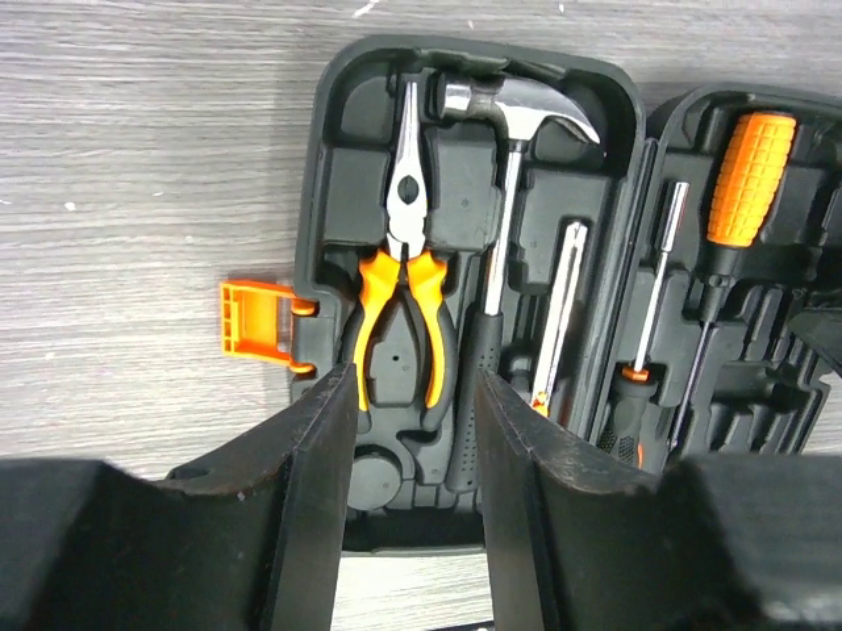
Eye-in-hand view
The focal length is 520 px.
Robot, how far forward along the tool axis is the pliers from your fingertips?
(1) 0.06 m
(2) 0.10 m
(3) 0.24 m
(4) 0.16 m

(2)

Robot, how far forward along the tool axis is the hammer from your fingertips?
(1) 0.13 m
(2) 0.40 m
(3) 0.22 m

(1)

Robot, how far forward along the tool axis is the orange-handled screwdriver seen at (761, 141) from your fingertips?
(1) 0.29 m
(2) 0.06 m
(3) 0.65 m
(4) 0.13 m

(4)

Tell me the sideways offset of the orange-handled screwdriver seen at (761, 141) relative to the end effector.
(1) right by 0.16 m
(2) left by 0.16 m

(1)

